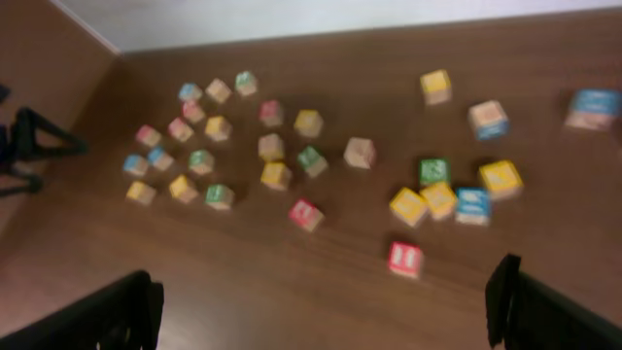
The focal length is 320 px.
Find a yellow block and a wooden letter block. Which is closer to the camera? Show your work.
Yellow block: pixel (434, 81), depth ≈ 44.5 cm
Wooden letter block: pixel (500, 175), depth ≈ 35.4 cm
Comparison: 35.4 < 44.5
Answer: wooden letter block
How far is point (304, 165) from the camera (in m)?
0.470
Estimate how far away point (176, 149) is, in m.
0.648
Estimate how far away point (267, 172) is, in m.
0.487
